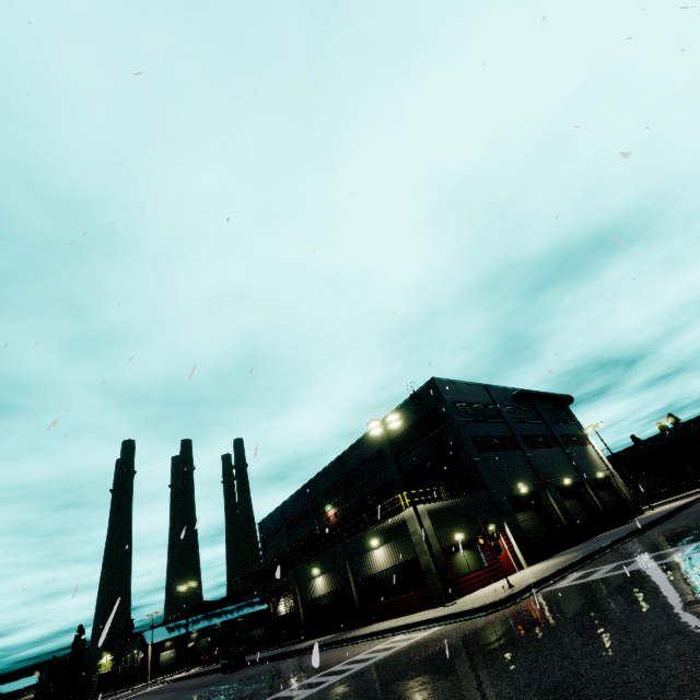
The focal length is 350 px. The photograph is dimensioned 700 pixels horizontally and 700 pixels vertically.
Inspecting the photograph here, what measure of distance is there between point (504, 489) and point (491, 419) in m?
7.44

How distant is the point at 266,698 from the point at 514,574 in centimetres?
1584

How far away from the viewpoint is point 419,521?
1923 cm

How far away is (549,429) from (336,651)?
100.0 ft

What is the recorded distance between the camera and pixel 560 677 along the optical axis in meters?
5.46

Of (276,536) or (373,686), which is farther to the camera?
(276,536)

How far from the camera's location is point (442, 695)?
6.49m

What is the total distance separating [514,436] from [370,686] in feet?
91.2

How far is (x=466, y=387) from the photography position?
3347 centimetres

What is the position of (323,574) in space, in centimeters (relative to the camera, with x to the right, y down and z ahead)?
(-207, 1734, 2700)

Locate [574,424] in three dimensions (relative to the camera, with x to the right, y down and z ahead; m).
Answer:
(27.19, 9.06, 42.34)

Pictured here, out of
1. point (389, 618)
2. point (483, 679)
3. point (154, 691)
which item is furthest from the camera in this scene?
point (154, 691)

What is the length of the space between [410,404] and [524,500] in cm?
1182

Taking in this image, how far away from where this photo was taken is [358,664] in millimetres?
12273

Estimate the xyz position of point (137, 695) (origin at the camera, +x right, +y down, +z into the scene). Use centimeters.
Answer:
(-2502, 4058, 4116)

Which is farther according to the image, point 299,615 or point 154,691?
point 154,691

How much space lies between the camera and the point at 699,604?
21.2 feet

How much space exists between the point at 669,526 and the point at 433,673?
830 inches

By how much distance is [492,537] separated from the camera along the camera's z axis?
624 inches

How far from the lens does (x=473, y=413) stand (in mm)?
31391

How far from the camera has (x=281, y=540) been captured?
48688 millimetres

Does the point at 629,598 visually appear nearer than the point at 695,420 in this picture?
Yes

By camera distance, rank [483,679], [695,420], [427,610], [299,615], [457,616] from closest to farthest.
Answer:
[483,679]
[457,616]
[427,610]
[299,615]
[695,420]
